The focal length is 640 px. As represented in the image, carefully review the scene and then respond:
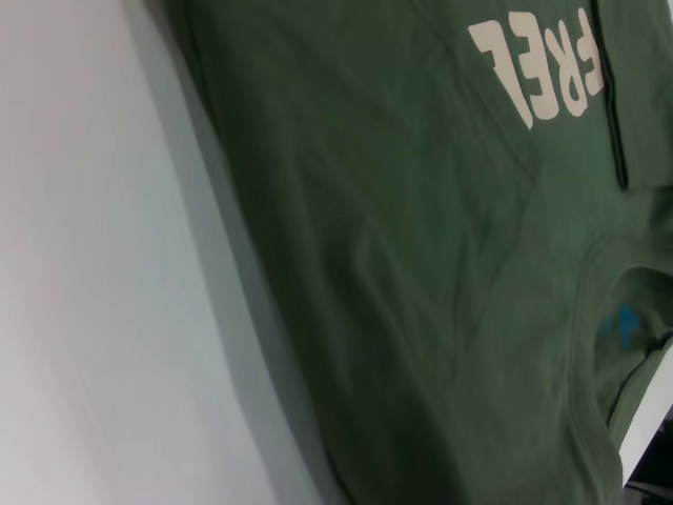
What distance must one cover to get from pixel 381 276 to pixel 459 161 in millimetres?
80

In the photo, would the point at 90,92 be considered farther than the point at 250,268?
No

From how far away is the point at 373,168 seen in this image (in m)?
0.222

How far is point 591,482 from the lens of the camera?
29.6cm

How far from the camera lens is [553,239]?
314 millimetres

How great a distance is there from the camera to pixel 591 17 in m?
0.403

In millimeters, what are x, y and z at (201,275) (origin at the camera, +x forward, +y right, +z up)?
(170, -34, -5)

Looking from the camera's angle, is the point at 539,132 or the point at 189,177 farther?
the point at 539,132

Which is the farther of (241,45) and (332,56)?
(332,56)

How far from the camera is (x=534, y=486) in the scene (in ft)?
0.880

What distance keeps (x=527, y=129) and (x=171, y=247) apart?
0.681 ft

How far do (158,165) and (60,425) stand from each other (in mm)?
67

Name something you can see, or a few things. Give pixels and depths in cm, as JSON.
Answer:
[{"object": "shirt", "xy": [421, 264], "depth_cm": 23.3}]

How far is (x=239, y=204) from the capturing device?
0.601 feet

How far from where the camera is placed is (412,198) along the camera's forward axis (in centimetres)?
23.7

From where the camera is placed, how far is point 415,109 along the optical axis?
0.806 ft

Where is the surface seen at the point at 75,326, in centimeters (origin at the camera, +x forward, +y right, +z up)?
(14.5, -5.7, -1.6)

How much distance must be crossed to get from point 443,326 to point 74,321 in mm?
134
